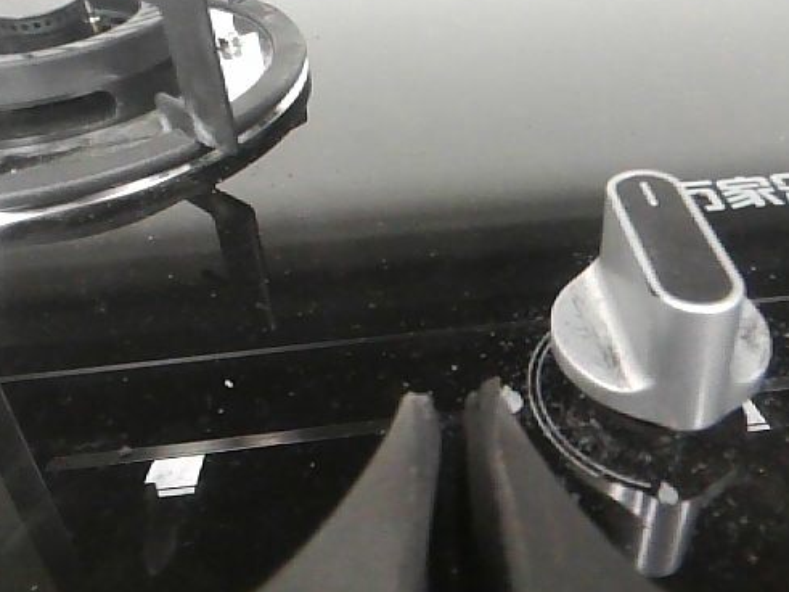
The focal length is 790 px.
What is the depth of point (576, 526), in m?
0.08
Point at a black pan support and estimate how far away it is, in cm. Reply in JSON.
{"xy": [84, 66], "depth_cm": 27.5}
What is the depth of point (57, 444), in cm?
17.4
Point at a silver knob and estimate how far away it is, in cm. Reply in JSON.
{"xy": [664, 304], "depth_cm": 13.0}
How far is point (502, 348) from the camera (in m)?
0.19
